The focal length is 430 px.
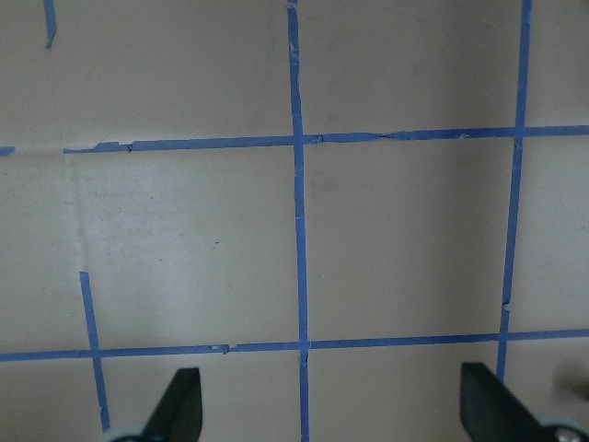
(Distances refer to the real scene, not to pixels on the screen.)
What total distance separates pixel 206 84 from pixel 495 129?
30.8cm

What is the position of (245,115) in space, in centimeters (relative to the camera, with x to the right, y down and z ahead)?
(-5.3, -11.2, 44.6)

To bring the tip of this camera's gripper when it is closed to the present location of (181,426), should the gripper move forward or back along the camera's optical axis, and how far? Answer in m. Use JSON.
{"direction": "back", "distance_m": 0.038}

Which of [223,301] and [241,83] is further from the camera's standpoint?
[223,301]

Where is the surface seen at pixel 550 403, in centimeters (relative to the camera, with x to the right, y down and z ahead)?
(32.1, 22.8, 53.5)

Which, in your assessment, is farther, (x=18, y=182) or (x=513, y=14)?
(x=18, y=182)

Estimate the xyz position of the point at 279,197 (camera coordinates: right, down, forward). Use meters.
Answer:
(-0.018, -0.027, 0.466)

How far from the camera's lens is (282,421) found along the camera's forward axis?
53.0 centimetres

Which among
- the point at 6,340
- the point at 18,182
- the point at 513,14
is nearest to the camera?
the point at 513,14

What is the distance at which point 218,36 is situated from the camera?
42.8 centimetres

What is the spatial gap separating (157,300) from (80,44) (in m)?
0.281

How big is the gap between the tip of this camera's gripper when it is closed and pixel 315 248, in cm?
32.1

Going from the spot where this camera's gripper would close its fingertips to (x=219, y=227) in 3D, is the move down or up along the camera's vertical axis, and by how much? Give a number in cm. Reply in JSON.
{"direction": "up", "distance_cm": 5.2}

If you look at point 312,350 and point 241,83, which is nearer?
point 241,83

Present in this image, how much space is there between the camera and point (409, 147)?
1.501ft

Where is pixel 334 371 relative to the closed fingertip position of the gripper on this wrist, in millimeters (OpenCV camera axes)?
(35, 122, 355)

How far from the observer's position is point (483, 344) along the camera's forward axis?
51.3 cm

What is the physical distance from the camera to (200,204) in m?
0.466

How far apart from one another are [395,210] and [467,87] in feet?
0.485

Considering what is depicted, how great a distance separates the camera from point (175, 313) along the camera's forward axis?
494 millimetres

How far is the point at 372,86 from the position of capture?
44.2cm

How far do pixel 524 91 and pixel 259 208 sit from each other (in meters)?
0.306

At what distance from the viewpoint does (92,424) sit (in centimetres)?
52.4

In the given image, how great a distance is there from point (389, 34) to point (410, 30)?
22 mm

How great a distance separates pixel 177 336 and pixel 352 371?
0.212 m

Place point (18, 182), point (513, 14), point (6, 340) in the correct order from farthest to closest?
point (6, 340) > point (18, 182) > point (513, 14)

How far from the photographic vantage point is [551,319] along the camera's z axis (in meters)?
0.509
